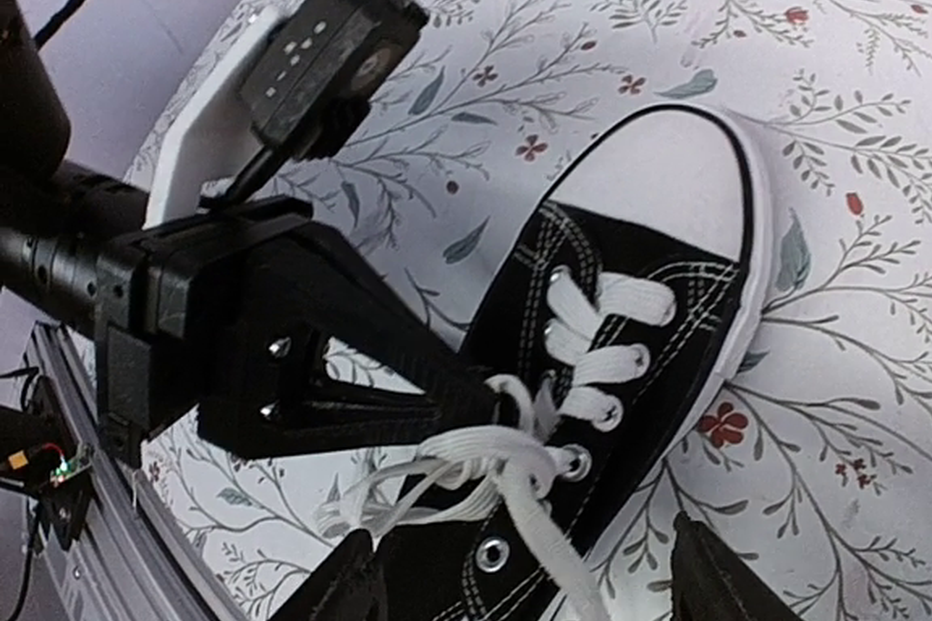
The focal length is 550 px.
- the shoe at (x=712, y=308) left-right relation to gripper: Right.
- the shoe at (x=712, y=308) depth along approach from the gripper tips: 2.7 in.
